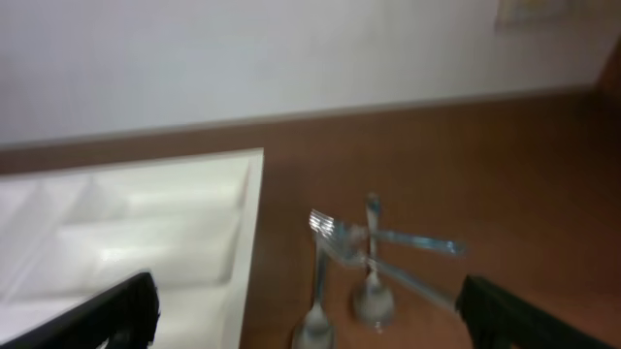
Prompt: What's the distance to the spot at pixel column 573, row 264 from the camera position?
Response: 33.5 cm.

Prompt: what's the gap in depth from the spot at pixel column 88, row 273 to the spot at pixel column 137, row 193
Response: 9.9 cm.

Prompt: The spot at pixel column 302, row 39 is how far from the camera?
Response: 53.7 cm.

Prompt: Measure the spot at pixel column 88, row 273 to the spot at pixel column 317, row 232, straight line.
Response: 29.4 cm.

Prompt: What is the distance between the camera and the spot at pixel column 357, row 134?
Response: 55.3 cm.

Prompt: Looking at this photo, what's the depth of the spot at pixel column 280, row 231?
Response: 41.1 cm.

